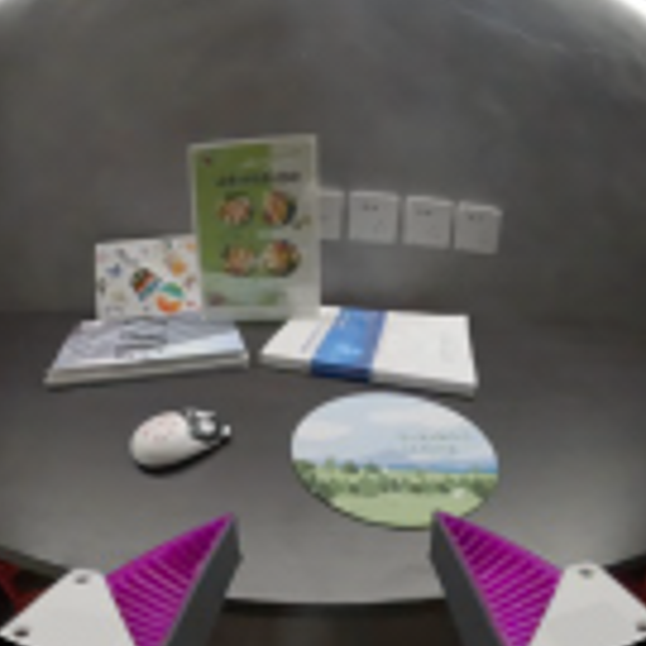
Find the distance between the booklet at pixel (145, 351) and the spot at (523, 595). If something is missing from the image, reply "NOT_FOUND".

60.0 centimeters

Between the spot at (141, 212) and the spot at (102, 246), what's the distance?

9.8 centimeters

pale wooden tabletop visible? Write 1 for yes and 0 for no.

0

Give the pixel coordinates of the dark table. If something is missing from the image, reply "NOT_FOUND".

(605, 423)

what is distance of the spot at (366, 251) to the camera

77.6 centimeters

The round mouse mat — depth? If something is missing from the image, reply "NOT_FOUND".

40.6 centimeters

